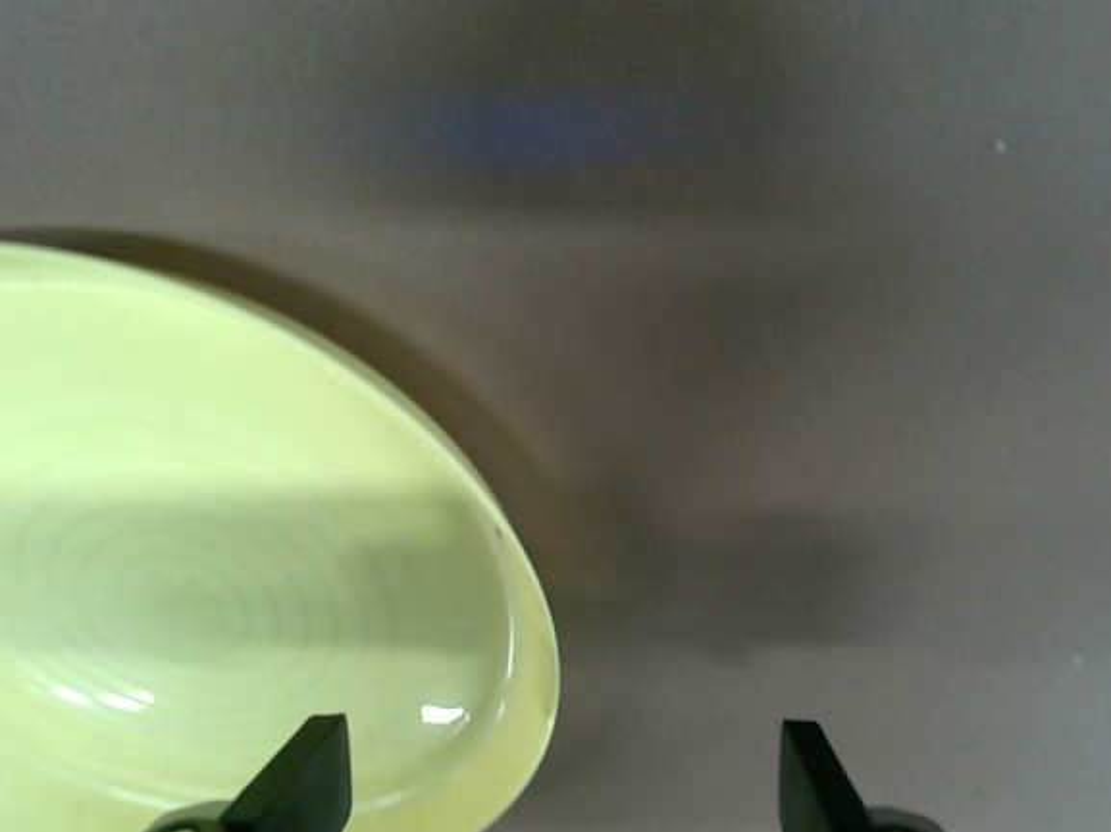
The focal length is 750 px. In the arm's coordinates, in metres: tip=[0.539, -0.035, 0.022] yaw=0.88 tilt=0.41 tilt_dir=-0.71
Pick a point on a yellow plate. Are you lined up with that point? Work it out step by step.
Yellow plate: pixel (251, 544)
Spot straight below the gripper: (577, 654)
Gap right in the image ≈ -0.071 m
Gap up in the image ≈ 0.037 m
Image right, in the arm's axes = (cos(yaw), sin(yaw)) = (cos(0.88), sin(0.88)) = (0.637, 0.771)
Image up, in the arm's axes = (-sin(yaw), cos(yaw)) = (-0.771, 0.637)
Move = gap right × image right + gap up × image up = -0.071 × (0.637, 0.771) + 0.037 × (-0.771, 0.637) = (-0.074, -0.031) m
New position = tip + move = (0.539, -0.035) + (-0.074, -0.031) = (0.465, -0.066) m
Length of the move = √((-0.074)² + (-0.031)²) = 0.080 m
Lined up (within 0.02 m)? 0.080 ≥ 0.02, so no
